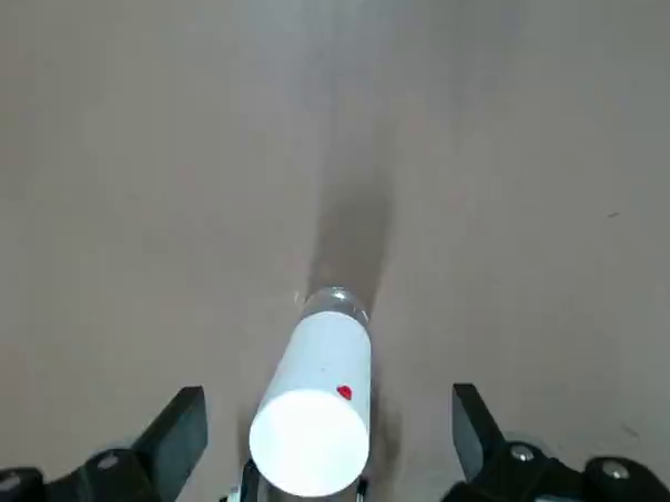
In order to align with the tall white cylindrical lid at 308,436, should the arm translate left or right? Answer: It's left for the tall white cylindrical lid at 308,436.
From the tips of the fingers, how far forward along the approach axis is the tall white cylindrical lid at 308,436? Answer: About 4.7 centimetres, forward only.
